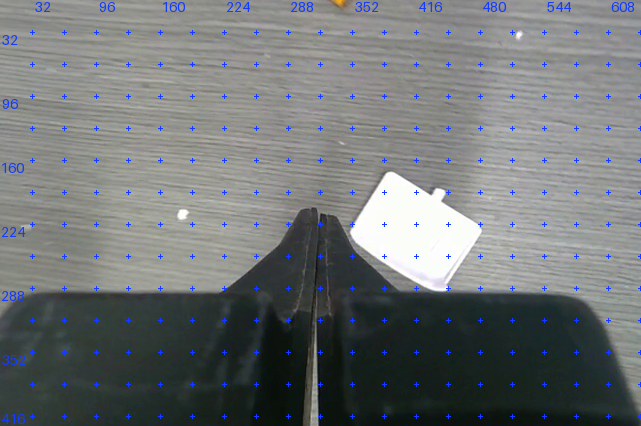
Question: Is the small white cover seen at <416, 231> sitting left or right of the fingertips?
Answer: right

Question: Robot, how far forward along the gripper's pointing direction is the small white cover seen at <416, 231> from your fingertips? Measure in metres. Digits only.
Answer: 0.021

